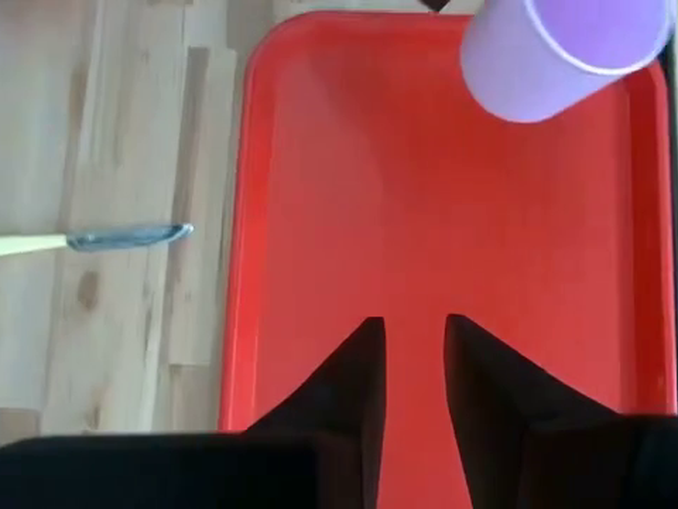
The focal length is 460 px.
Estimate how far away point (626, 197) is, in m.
0.40
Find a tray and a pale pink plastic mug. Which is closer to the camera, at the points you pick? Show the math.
Tray: pixel (424, 211), depth ≈ 39.5 cm
Pale pink plastic mug: pixel (547, 48), depth ≈ 22.3 cm
Compare the depths: 22.3 < 39.5
Closer: pale pink plastic mug
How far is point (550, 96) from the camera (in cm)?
25.5
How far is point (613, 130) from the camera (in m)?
0.40
